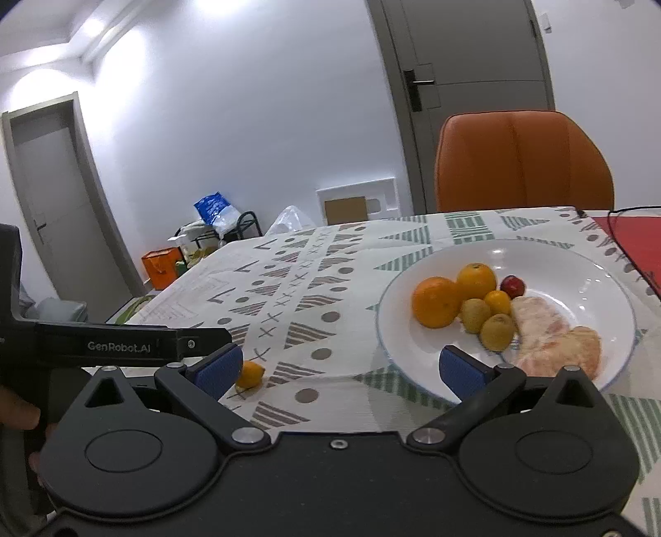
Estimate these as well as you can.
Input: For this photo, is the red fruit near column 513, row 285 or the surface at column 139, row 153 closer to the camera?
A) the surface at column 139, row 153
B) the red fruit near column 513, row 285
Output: B
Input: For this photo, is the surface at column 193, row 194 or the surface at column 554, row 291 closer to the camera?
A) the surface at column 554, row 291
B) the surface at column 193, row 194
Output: A
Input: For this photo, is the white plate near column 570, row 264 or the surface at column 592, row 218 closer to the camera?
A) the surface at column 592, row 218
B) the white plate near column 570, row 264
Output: B
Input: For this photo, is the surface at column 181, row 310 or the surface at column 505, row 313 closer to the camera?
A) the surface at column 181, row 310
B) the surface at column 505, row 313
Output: B
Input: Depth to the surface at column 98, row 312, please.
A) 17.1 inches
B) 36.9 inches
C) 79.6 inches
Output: C
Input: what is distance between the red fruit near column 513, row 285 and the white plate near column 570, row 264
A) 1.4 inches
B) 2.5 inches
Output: B
